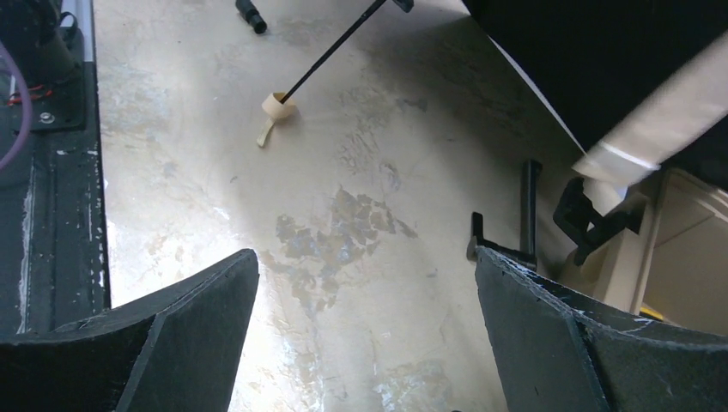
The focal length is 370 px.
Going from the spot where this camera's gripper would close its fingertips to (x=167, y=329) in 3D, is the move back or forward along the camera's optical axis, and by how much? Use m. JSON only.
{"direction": "back", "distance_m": 0.068}

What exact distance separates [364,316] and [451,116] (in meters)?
0.37

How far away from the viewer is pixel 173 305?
8.8cm

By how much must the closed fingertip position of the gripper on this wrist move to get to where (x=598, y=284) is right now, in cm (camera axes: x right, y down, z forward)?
(18.5, 3.3, 14.8)

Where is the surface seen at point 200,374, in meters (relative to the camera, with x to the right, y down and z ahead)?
(-0.045, 0.043, 0.097)

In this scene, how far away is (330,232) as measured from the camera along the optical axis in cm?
45.3

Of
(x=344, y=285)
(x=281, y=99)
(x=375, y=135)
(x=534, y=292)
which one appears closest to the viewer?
(x=534, y=292)

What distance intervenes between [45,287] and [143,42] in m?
0.39

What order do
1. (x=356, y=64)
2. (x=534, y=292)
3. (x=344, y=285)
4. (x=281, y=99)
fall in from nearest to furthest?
(x=534, y=292) → (x=344, y=285) → (x=281, y=99) → (x=356, y=64)

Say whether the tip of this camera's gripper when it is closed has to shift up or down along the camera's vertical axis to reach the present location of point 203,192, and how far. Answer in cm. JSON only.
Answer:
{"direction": "up", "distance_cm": 4.8}

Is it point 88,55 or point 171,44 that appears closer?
point 88,55

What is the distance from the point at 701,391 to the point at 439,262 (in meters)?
0.41

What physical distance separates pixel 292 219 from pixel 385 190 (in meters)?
0.13

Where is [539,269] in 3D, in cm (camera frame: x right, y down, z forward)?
(21.9, 7.5, 48.3)

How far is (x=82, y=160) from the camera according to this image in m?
0.43

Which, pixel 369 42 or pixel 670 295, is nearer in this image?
pixel 670 295

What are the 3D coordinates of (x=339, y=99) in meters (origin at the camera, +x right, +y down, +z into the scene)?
(-0.049, -0.173, 0.581)

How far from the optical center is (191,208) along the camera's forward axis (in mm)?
433

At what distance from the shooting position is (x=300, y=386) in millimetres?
356

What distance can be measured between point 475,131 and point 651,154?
0.42 metres

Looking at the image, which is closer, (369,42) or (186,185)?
(186,185)

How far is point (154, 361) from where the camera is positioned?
76mm

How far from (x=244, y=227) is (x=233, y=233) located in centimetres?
1.5

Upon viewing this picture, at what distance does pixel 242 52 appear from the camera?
0.59 meters

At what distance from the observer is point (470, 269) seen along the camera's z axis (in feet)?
1.53

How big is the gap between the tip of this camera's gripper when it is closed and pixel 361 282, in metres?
0.28

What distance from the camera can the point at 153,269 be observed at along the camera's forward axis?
0.39 meters
